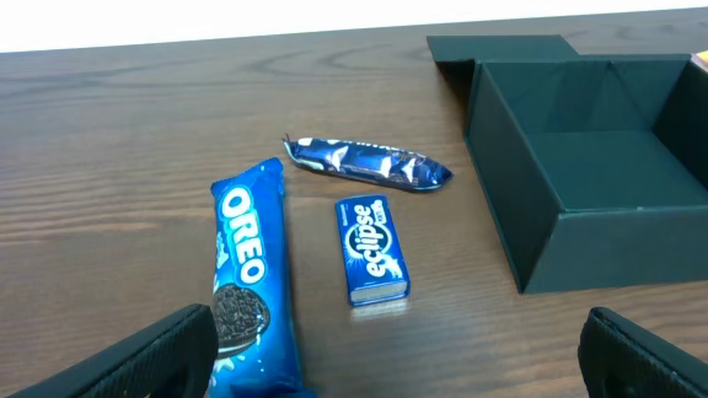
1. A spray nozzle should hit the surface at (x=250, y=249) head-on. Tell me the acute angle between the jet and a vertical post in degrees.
5°
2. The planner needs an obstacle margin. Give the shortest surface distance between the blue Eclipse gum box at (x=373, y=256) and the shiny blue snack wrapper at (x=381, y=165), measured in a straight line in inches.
1.1 inches
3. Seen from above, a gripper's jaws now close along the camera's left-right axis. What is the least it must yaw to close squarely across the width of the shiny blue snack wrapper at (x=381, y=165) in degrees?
68°
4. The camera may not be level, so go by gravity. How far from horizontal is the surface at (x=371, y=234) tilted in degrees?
1°
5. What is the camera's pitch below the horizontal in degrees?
45°
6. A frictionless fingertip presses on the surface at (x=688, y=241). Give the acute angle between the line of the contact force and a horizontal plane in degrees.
4°
